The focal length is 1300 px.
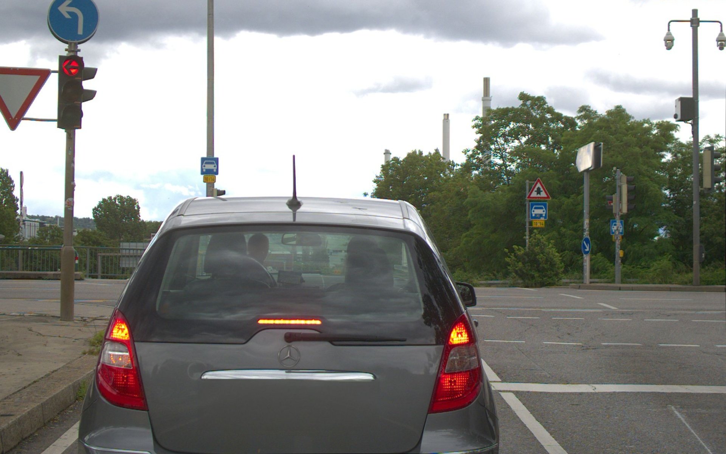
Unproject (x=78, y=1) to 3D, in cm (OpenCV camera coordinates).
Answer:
(-378, -294, 1740)

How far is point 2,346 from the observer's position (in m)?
12.5

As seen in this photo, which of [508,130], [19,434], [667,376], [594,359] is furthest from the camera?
[508,130]

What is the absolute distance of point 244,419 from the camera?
5.17m

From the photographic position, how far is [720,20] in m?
29.3

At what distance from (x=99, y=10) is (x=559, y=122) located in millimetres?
60466

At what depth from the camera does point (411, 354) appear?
5.21m

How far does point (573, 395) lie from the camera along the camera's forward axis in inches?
438

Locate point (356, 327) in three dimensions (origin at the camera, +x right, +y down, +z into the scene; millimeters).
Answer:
(-18, 446, 5524)

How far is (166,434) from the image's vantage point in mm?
5053

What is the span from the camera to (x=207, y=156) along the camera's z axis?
43.5 meters

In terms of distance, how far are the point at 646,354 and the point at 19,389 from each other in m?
7.62

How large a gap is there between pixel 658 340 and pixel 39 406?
9719 mm

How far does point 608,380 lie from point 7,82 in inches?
304

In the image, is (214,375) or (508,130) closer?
(214,375)

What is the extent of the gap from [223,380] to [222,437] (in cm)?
22

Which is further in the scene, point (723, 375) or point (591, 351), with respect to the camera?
point (591, 351)

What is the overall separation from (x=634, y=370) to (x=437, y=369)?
819 cm

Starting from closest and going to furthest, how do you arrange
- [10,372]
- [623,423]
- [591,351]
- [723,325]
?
[623,423]
[10,372]
[591,351]
[723,325]

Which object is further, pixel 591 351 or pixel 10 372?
pixel 591 351

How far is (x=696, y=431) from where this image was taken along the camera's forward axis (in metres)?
9.14

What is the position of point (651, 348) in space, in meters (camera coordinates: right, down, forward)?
(3.45, 1.48, 15.35)

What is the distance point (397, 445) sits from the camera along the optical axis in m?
5.05
